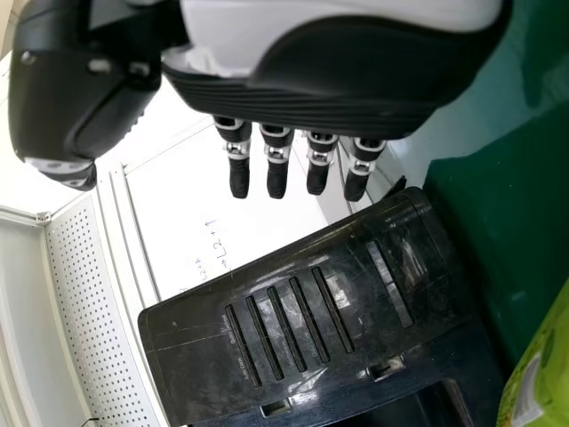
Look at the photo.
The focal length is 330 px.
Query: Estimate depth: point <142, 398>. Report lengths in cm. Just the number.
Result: 62.6
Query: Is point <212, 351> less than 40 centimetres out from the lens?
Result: Yes
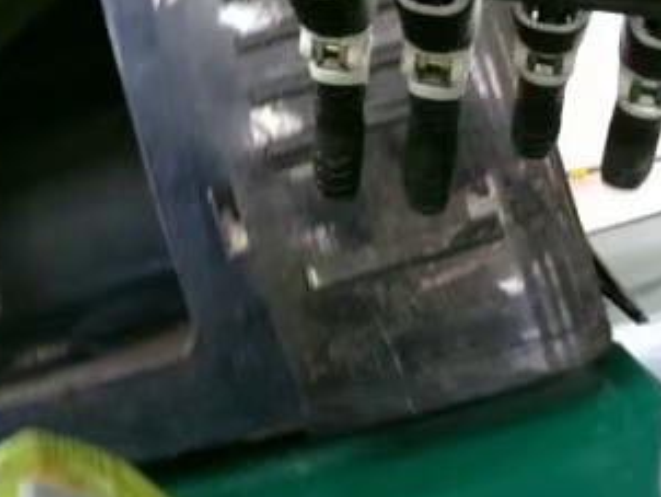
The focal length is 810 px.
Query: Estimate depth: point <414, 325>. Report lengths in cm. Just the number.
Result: 24.8
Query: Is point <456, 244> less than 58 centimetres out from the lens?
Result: Yes
